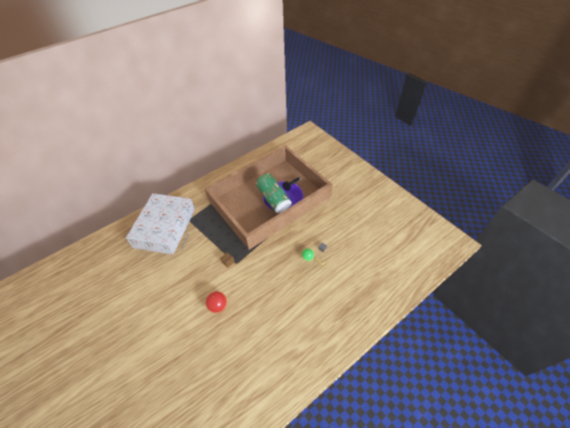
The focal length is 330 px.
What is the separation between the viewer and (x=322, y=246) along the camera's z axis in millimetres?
1162

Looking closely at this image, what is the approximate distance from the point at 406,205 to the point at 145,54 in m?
1.124

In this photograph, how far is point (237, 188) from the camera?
136.8cm

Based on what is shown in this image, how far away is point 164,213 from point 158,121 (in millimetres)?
422

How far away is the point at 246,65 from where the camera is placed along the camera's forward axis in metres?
1.465

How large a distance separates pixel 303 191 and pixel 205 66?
65.2 cm

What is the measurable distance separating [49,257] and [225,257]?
0.658 m

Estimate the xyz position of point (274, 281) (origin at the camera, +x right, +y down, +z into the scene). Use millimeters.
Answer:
(-35, 227, 1107)

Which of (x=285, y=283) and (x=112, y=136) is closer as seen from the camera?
(x=285, y=283)

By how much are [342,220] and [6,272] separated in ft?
4.615

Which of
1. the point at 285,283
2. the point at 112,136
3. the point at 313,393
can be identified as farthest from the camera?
the point at 112,136

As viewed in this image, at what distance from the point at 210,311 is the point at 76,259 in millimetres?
569

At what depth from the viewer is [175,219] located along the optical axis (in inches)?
47.21

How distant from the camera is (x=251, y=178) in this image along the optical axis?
4.591 ft

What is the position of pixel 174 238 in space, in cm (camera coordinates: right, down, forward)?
(-39.7, 8.8, 117.3)

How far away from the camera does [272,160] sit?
4.637ft

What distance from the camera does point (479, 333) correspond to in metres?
1.816

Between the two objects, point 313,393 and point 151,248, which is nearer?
point 313,393

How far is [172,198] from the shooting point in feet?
4.148

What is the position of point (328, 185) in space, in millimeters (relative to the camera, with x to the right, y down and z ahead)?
(167, -112, 1266)

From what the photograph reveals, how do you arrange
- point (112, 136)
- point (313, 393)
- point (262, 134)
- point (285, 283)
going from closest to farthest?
point (313, 393) → point (285, 283) → point (112, 136) → point (262, 134)

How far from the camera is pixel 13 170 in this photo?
1.148 m
